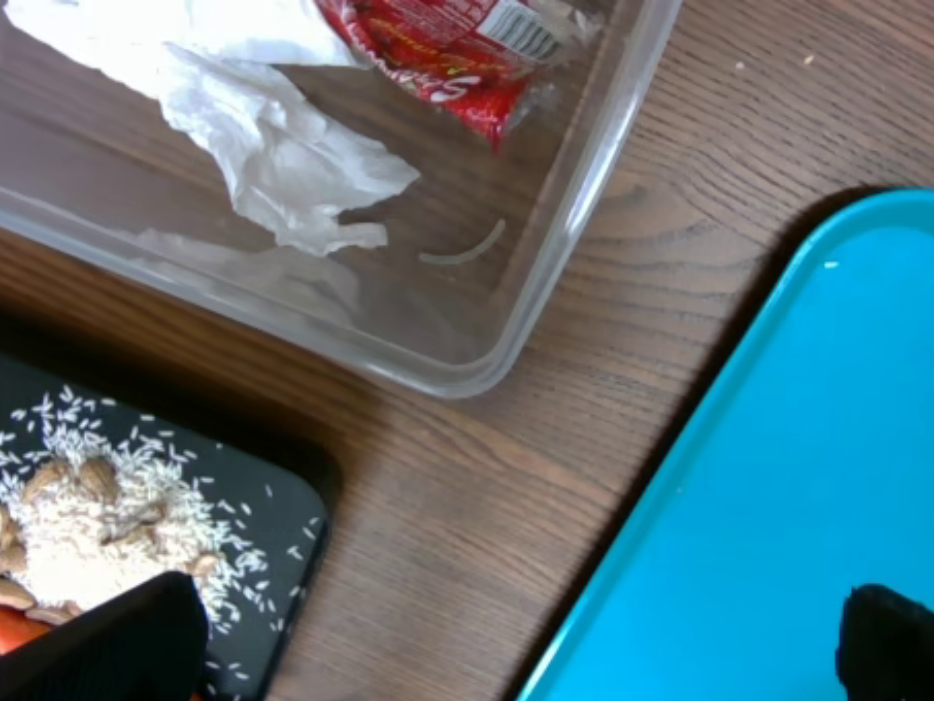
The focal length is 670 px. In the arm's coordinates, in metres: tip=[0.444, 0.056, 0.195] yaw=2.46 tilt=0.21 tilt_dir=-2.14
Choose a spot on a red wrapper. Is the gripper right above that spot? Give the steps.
Red wrapper: pixel (464, 50)
Where the gripper would land: (534, 336)
Error right in the image ≈ -0.024 m
Error up in the image ≈ 0.106 m
Image right, in the arm's axes = (cos(yaw), sin(yaw)) = (cos(2.46), sin(2.46)) = (-0.777, 0.630)
Image up, in the arm's axes = (-sin(yaw), cos(yaw)) = (-0.630, -0.777)
Move = error right × image right + error up × image up = -0.024 × (-0.777, 0.630) + 0.106 × (-0.630, -0.777) = (-0.048, -0.097) m
New position = tip + move = (0.444, 0.056) + (-0.048, -0.097) = (0.396, -0.041) m
Length of the move = √((-0.048)² + (-0.097)²) = 0.108 m
Lined up (within 0.02 m)? 0.108 ≥ 0.02, so no
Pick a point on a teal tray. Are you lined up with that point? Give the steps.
Teal tray: pixel (926, 450)
Where the gripper would land: (534, 336)
Error right in the image ≈ 0.171 m
Error up in the image ≈ -0.048 m
Image right, in the arm's axes = (cos(yaw), sin(yaw)) = (cos(2.46), sin(2.46)) = (-0.777, 0.630)
Image up, in the arm's axes = (-sin(yaw), cos(yaw)) = (-0.630, -0.777)
Move = error right × image right + error up × image up = 0.171 × (-0.777, 0.630) + (-0.048) × (-0.630, -0.777) = (-0.103, 0.145) m
New position = tip + move = (0.444, 0.056) + (-0.103, 0.145) = (0.341, 0.201) m
Length of the move = √((-0.103)² + 0.145²) = 0.178 m
Lined up (within 0.02 m)? 0.178 ≥ 0.02, so no
